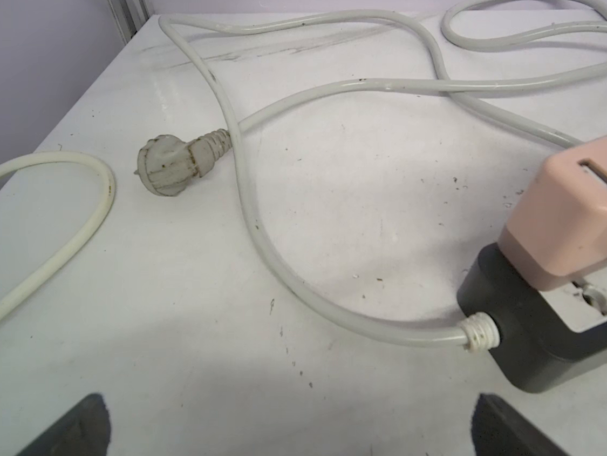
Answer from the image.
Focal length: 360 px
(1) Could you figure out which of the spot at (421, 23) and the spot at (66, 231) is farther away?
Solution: the spot at (421, 23)
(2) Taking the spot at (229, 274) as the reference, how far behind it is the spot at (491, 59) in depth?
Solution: 0.100 m
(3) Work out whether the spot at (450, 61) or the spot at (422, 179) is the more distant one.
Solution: the spot at (450, 61)
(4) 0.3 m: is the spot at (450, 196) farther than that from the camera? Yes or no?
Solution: no
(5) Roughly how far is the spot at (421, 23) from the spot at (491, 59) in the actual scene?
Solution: 0.079 m
